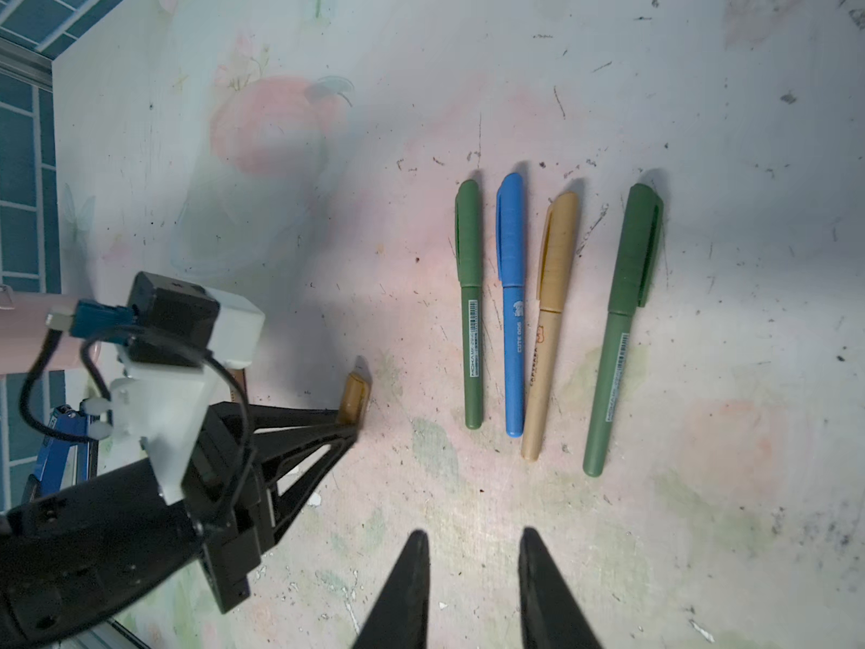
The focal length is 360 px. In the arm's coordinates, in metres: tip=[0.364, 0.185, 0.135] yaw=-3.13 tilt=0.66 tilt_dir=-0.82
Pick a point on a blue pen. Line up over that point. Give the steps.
Blue pen: pixel (512, 347)
Going straight down, the gripper lands at: (568, 436)
Error right in the image ≈ -0.028 m
Error up in the image ≈ 0.046 m
Image right, in the arm's axes = (cos(yaw), sin(yaw)) = (cos(-3.13), sin(-3.13)) = (-1.000, -0.012)
Image up, in the arm's axes = (-sin(yaw), cos(yaw)) = (0.012, -1.000)
Move = error right * image right + error up * image up = -0.028 * (-1.000, -0.012) + 0.046 * (0.012, -1.000) = (0.029, -0.046) m
New position = tip + move = (0.364, 0.185) + (0.029, -0.046) = (0.393, 0.139) m
Distance to move = sqrt(0.029^2 + (-0.046)^2) = 0.054 m
Already lined up (within 0.02 m)? 0.054 >= 0.02, so no
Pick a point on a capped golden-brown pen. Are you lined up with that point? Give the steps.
Capped golden-brown pen: pixel (547, 347)
Going straight down, the gripper lands at: (568, 436)
Error right in the image ≈ -0.008 m
Error up in the image ≈ 0.047 m
Image right, in the arm's axes = (cos(yaw), sin(yaw)) = (cos(-3.13), sin(-3.13)) = (-1.000, -0.012)
Image up, in the arm's axes = (-sin(yaw), cos(yaw)) = (0.012, -1.000)
Move = error right * image right + error up * image up = -0.008 * (-1.000, -0.012) + 0.047 * (0.012, -1.000) = (0.009, -0.047) m
New position = tip + move = (0.364, 0.185) + (0.009, -0.047) = (0.373, 0.138) m
Distance to move = sqrt(0.009^2 + (-0.047)^2) = 0.048 m
Lined up (within 0.02 m)? 0.048 >= 0.02, so no
